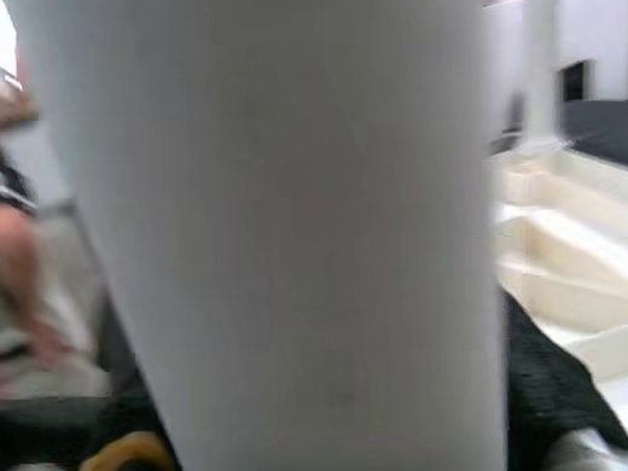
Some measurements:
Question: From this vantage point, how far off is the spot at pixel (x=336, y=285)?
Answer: Roughly 0.053 m

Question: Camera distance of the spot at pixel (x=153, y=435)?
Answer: Roughly 0.062 m

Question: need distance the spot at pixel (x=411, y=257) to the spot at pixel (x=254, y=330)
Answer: Roughly 0.019 m

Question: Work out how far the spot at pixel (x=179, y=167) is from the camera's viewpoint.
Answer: Roughly 0.049 m

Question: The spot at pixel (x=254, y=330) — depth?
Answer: Roughly 0.055 m

